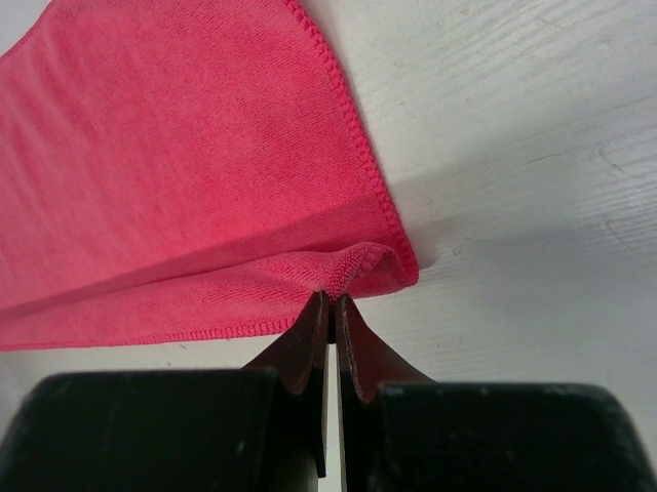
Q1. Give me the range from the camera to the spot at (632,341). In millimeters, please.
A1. 151

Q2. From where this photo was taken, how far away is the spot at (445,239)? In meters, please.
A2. 0.172

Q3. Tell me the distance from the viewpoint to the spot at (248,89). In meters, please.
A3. 0.191

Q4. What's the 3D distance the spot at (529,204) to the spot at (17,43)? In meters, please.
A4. 0.326

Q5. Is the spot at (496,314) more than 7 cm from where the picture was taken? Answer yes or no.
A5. yes

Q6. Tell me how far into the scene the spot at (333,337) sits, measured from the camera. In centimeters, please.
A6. 12.8

